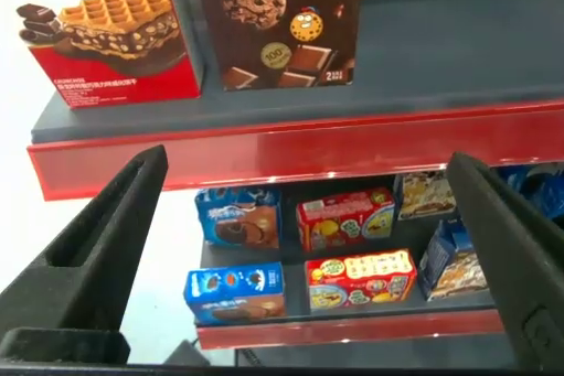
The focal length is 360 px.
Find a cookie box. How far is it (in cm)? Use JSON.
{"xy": [278, 34], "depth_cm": 21.0}
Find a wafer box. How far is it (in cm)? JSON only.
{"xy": [106, 34], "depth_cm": 20.4}
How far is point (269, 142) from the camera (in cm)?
22.6
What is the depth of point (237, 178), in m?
0.239
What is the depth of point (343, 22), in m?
0.205
